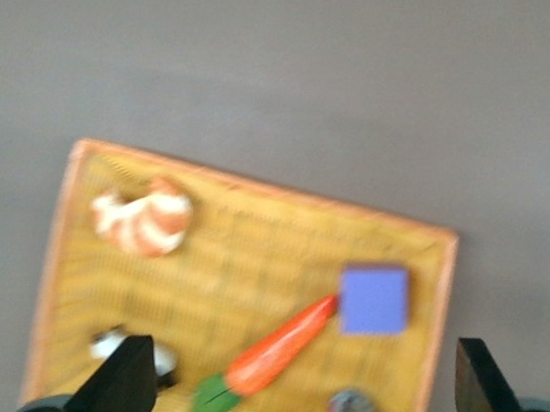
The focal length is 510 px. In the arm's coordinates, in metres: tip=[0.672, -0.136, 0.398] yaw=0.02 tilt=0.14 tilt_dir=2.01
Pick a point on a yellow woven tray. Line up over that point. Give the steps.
Yellow woven tray: pixel (267, 248)
Spot straight below the gripper: (349, 244)
Offset right in the image ≈ -0.090 m
Offset up in the image ≈ -0.003 m
Image right, in the arm's axes = (cos(yaw), sin(yaw)) = (cos(0.02), sin(0.02)) = (1.000, 0.020)
Image up, in the arm's axes = (-sin(yaw), cos(yaw)) = (-0.020, 1.000)
Move = offset right × image right + offset up × image up = -0.090 × (1.000, 0.020) + (-0.003) × (-0.020, 1.000) = (-0.090, -0.005) m
Goal = tip + move = (0.672, -0.136) + (-0.090, -0.005) = (0.582, -0.141) m
Length of the move = √((-0.090)² + (-0.005)²) = 0.090 m
Lined up to begin with (within 0.02 m)? 0.090 ≥ 0.02, so no
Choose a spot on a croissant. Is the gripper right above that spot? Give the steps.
Croissant: pixel (146, 227)
Spot straight below the gripper: (349, 244)
Offset right in the image ≈ -0.207 m
Offset up in the image ≈ 0.025 m
Image right, in the arm's axes = (cos(yaw), sin(yaw)) = (cos(0.02), sin(0.02)) = (1.000, 0.020)
Image up, in the arm's axes = (-sin(yaw), cos(yaw)) = (-0.020, 1.000)
Move = offset right × image right + offset up × image up = -0.207 × (1.000, 0.020) + 0.025 × (-0.020, 1.000) = (-0.207, 0.021) m
Goal = tip + move = (0.672, -0.136) + (-0.207, 0.021) = (0.465, -0.115) m
Length of the move = √((-0.207)² + 0.021²) = 0.208 m
Lined up (within 0.02 m)? 0.208 ≥ 0.02, so no
